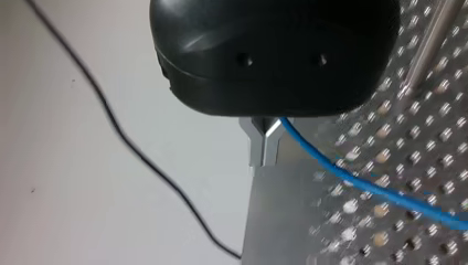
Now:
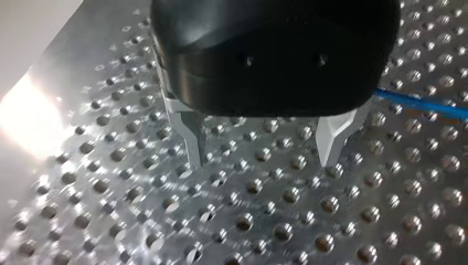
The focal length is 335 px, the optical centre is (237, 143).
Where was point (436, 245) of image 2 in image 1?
out of view
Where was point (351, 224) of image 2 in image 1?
out of view
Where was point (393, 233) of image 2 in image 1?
out of view
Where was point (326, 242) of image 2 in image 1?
out of view
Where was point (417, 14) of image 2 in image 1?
out of view
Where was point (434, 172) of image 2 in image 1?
out of view
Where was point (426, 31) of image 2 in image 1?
out of view
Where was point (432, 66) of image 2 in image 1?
out of view
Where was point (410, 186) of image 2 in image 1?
out of view
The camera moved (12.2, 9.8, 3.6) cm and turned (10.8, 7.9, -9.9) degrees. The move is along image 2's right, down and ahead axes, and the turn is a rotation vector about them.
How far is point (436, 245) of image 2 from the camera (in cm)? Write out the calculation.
Match in image 1: out of view, so can't triangulate
Estimated depth: about 16.2 cm
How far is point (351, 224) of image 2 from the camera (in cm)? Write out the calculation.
Match in image 1: out of view, so can't triangulate
Estimated depth: about 16.9 cm
